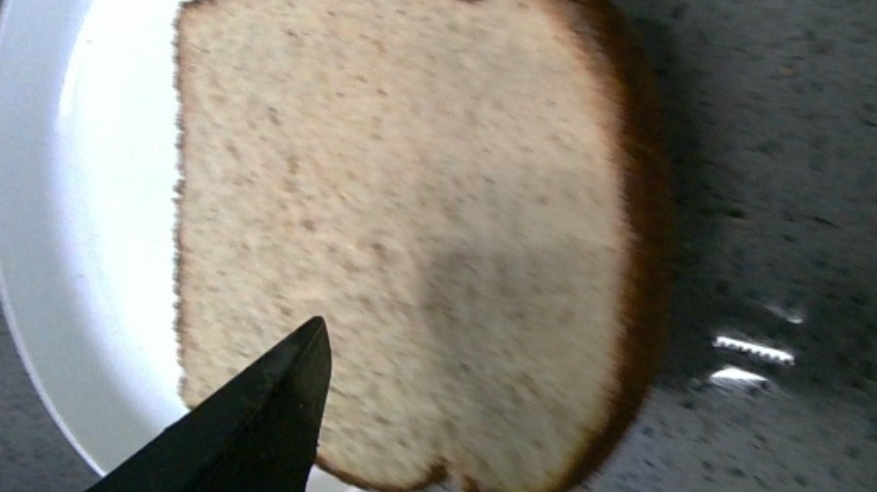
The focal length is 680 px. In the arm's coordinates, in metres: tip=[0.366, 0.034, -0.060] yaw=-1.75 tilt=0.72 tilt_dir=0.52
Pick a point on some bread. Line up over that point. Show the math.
Bread: at (401, 213)
Where the gripper would land: (599, 332)
Gap right in the image ~ -0.043 m
Gap up in the image ~ 0.018 m
Image right, in the arm's axes = (cos(yaw), sin(yaw)) = (cos(-1.75), sin(-1.75)) = (-0.178, -0.984)
Image up, in the arm's axes = (-sin(yaw), cos(yaw)) = (0.984, -0.178)
Move = gap right * image right + gap up * image up = -0.043 * (-0.178, -0.984) + 0.018 * (0.984, -0.178) = (0.025, 0.039) m
Goal = tip + move = (0.366, 0.034) + (0.025, 0.039) = (0.391, 0.073) m
Distance to move = sqrt(0.025**2 + 0.039**2) = 0.046 m
Lined up to begin with (within 0.02 m)? 0.046 >= 0.02, so no
